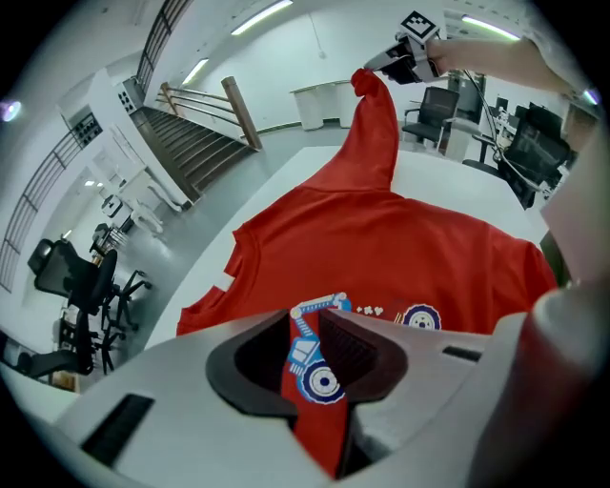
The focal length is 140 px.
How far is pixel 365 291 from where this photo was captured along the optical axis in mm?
136

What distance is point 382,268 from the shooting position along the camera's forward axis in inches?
5.66

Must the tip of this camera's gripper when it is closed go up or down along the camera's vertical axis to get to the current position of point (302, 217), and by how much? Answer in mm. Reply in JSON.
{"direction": "up", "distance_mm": 89}

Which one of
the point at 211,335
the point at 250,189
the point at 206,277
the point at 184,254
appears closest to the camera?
the point at 211,335

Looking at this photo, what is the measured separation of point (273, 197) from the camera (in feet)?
0.916

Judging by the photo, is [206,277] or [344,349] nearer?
[344,349]

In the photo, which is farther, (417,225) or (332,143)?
(332,143)

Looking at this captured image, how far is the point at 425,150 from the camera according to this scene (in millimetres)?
1461

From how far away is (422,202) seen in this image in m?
0.164

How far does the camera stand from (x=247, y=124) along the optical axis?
1.829 meters

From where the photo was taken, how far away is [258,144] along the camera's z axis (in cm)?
215.3

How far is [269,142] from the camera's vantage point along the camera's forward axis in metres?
2.342

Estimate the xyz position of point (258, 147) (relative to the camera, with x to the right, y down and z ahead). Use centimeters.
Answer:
(-76.7, -163.2, 216.4)

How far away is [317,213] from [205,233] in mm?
1329

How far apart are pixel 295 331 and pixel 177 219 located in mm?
2170

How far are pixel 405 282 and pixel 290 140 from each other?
2.682 metres

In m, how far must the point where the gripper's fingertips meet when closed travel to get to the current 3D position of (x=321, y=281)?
0.046

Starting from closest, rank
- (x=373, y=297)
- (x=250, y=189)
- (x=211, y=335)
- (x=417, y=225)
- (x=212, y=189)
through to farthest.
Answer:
(x=211, y=335)
(x=373, y=297)
(x=417, y=225)
(x=250, y=189)
(x=212, y=189)

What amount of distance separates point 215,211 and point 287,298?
5.051ft

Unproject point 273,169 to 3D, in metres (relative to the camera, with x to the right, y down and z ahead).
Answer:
(-0.362, -0.869, 1.594)

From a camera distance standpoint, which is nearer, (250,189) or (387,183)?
(387,183)

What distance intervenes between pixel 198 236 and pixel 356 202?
1435mm

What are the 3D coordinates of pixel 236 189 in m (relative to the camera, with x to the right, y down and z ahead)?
(-0.760, -0.605, 1.512)

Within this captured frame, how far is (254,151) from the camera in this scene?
7.179 feet

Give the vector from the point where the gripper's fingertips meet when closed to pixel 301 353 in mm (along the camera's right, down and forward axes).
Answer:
(-10, 51, 6)

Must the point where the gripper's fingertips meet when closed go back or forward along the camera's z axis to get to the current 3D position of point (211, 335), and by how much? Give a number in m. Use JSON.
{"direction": "back", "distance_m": 0.057}

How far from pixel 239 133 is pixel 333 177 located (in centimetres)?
296.9
